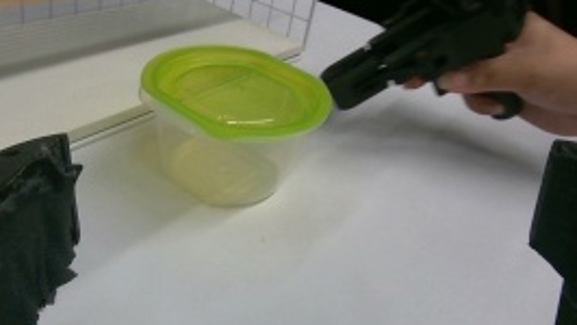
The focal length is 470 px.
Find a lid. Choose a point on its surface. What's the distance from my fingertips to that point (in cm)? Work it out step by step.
Where the fingertips would meet: at (300, 170), depth ≈ 11.4 cm
Lid: at (233, 89), depth ≈ 27.9 cm
Ahead = object depth - fingertip depth = 27.9 - 11.4 = 16.5 cm
Right of the fingertips ≈ -2.6 cm
Down from the fingertips ≈ -3.7 cm
Distance = √(ahead² + right² + down²) = √(16.5² + (-2.6)² + (-3.7)²) = 17.1 cm
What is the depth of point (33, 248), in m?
0.075
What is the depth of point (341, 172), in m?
0.325
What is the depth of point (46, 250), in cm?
7.9
